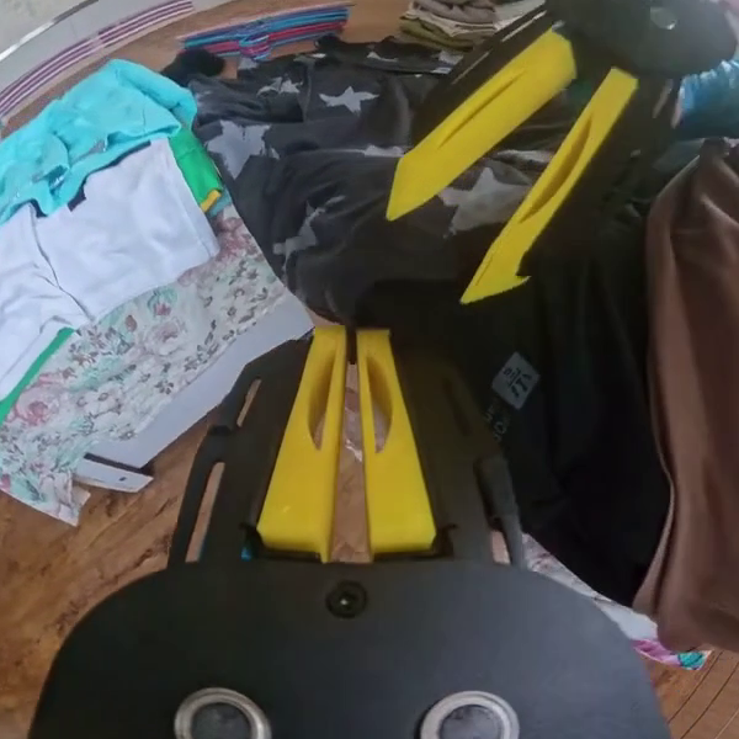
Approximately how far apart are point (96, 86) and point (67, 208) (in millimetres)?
397

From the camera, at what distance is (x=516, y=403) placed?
0.173m

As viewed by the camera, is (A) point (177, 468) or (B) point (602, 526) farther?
(A) point (177, 468)

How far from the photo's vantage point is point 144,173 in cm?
29.6

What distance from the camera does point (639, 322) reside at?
149mm

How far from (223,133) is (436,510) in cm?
42.3

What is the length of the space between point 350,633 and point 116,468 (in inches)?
33.03

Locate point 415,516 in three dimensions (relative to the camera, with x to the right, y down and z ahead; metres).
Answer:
(0.009, 0.030, 0.068)

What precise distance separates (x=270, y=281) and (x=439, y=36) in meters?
0.697

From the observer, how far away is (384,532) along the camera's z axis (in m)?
0.066

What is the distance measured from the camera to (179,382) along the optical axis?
57.6 centimetres

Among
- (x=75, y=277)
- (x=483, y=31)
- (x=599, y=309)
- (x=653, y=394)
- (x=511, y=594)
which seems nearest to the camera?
(x=511, y=594)

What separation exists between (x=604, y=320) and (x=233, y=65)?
35.43 inches

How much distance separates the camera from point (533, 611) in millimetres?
47

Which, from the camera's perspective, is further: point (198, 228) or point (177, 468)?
point (177, 468)

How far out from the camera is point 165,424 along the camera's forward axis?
2.235 feet

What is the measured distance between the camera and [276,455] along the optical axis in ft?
0.256

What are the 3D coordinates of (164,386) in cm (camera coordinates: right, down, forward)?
(-35.9, 3.7, 55.2)

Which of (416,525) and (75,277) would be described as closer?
(416,525)

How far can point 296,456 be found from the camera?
0.257ft

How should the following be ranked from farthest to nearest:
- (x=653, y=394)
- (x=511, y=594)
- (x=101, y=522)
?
(x=101, y=522) → (x=653, y=394) → (x=511, y=594)

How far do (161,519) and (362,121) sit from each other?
3.132 ft

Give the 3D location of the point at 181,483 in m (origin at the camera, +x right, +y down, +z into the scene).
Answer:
(-0.468, 0.298, 0.787)
